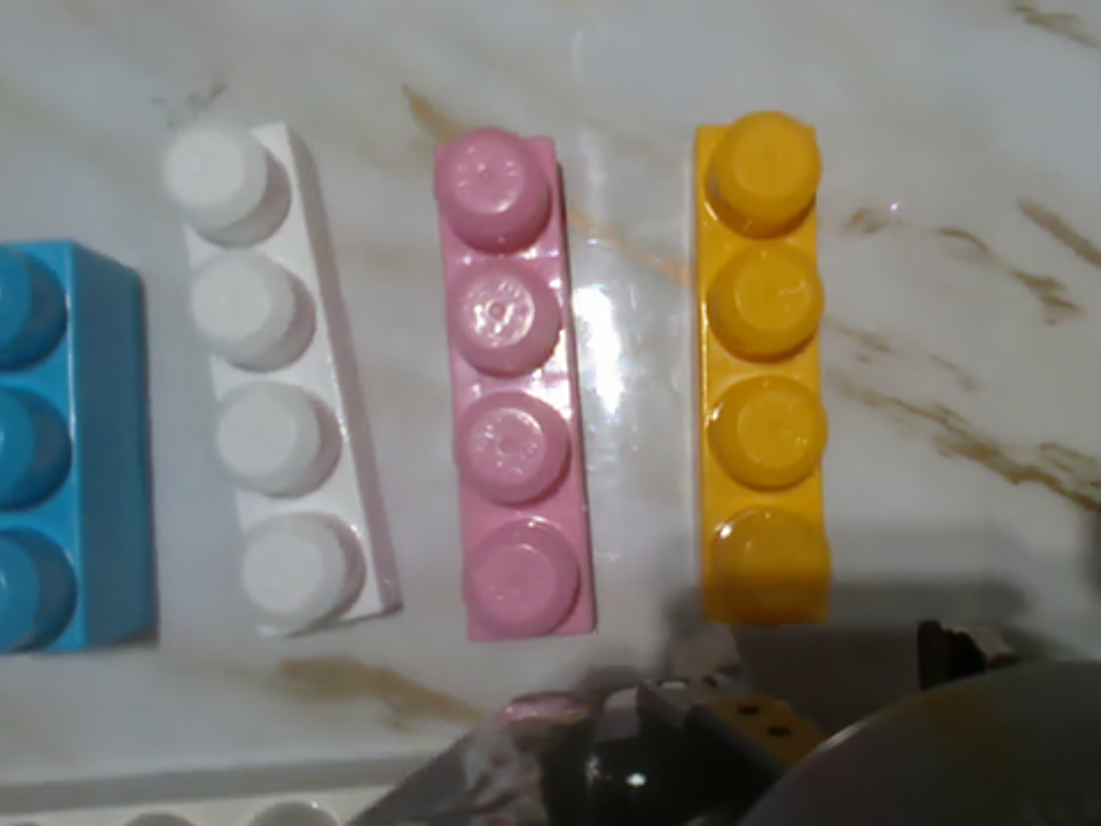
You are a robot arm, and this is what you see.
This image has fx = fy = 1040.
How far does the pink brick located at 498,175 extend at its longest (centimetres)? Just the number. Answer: 12.0
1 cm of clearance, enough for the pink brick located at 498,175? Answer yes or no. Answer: No
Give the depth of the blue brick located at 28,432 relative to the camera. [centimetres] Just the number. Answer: 22.7
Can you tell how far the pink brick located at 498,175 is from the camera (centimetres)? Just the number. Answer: 24.6
